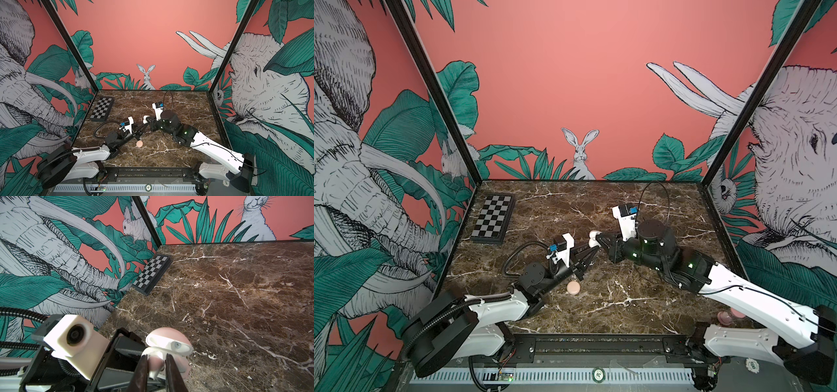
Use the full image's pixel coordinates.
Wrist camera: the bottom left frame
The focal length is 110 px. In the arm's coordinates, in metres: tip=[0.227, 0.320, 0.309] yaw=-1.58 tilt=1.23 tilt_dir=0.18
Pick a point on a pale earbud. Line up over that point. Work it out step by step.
Pale earbud: pixel (157, 365)
Going straight down, the gripper lands at: (206, 385)
Gap right in the picture ≈ 0.000 m
Gap up in the picture ≈ -0.002 m
Picture right, in the arm's axes = (cos(yaw), sin(yaw)) = (cos(-1.58), sin(-1.58)) = (-0.009, -1.000)
Picture up, in the arm's axes = (-sin(yaw), cos(yaw)) = (1.000, -0.009)
Move = gap right × picture right + gap up × picture up = 0.000 × (-0.009, -1.000) + (-0.002) × (1.000, -0.009) = (-0.002, 0.000) m
Target = tip + move = (0.227, 0.320) + (-0.002, 0.000) = (0.225, 0.320) m
Length of the move = √((-0.002)² + 0.000²) = 0.002 m
Lined up before moving (within 0.02 m)? 0.002 < 0.02, so yes
